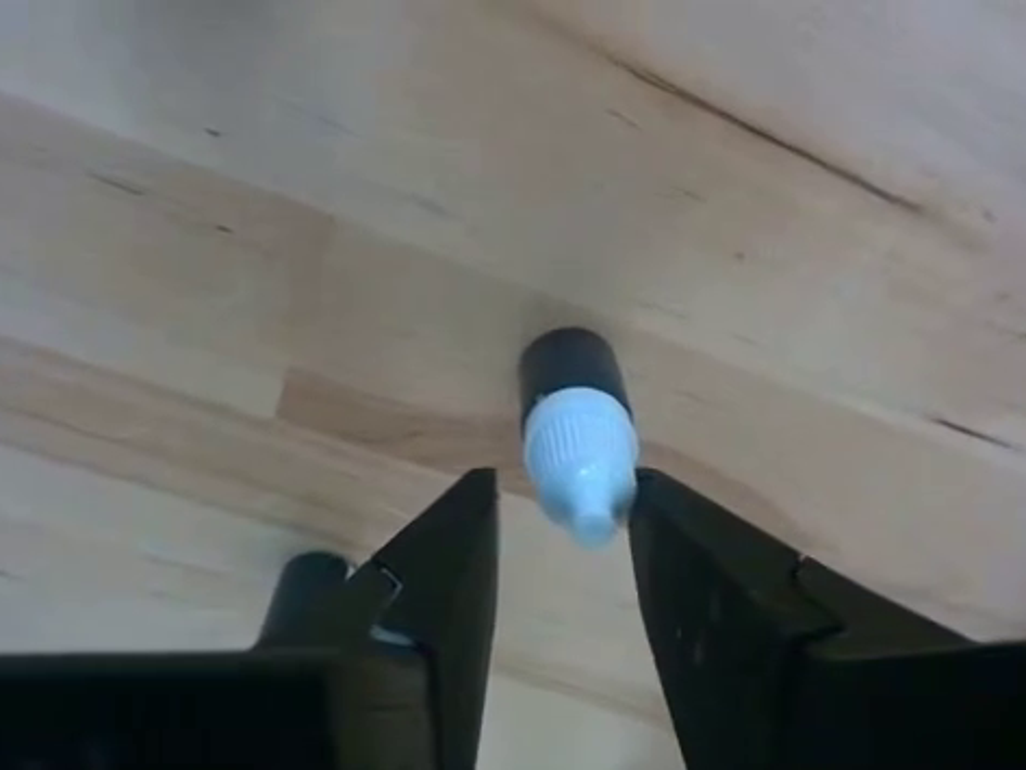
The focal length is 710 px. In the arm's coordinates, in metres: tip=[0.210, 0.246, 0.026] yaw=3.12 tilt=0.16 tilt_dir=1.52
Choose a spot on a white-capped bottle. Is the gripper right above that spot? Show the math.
White-capped bottle: at (575, 443)
Going straight down, the gripper lands at: (580, 508)
Error right in the picture ≈ -0.001 m
Error up in the picture ≈ 0.013 m
Picture right, in the arm's axes = (cos(yaw), sin(yaw)) = (cos(3.12), sin(3.12)) = (-1.000, 0.022)
Picture up, in the arm's axes = (-sin(yaw), cos(yaw)) = (-0.022, -1.000)
Move = error right × picture right + error up × picture up = -0.001 × (-1.000, 0.022) + 0.013 × (-0.022, -1.000) = (0.001, -0.013) m
New position = tip + move = (0.210, 0.246) + (0.001, -0.013) = (0.211, 0.233) m
Length of the move = √(0.001² + (-0.013)²) = 0.013 m
Lined up (within 0.02 m)? 0.013 < 0.02, so yes
